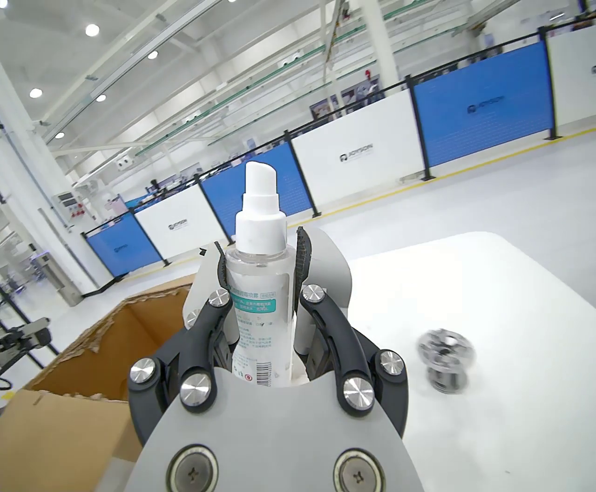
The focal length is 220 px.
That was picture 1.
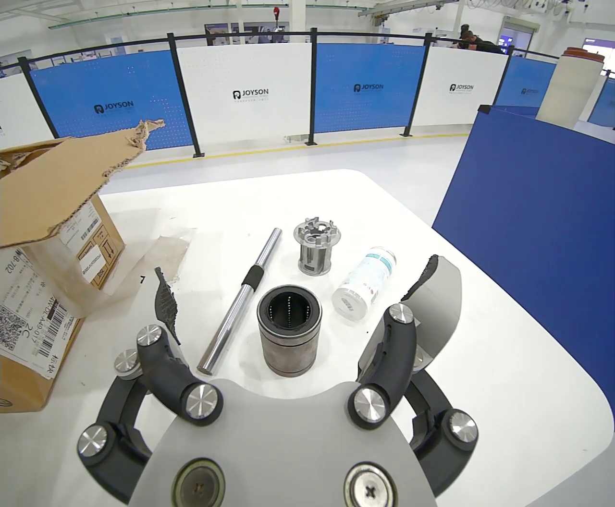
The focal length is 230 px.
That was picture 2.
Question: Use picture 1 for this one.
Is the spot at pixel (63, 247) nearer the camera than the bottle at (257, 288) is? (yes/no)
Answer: No

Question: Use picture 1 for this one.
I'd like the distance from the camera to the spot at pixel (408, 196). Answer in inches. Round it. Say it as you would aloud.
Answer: Ninety-eight inches

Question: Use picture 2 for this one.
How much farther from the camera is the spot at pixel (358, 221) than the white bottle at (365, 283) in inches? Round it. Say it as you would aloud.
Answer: Six inches

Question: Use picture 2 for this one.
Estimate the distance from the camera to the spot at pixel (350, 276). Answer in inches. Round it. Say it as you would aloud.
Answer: Ten inches

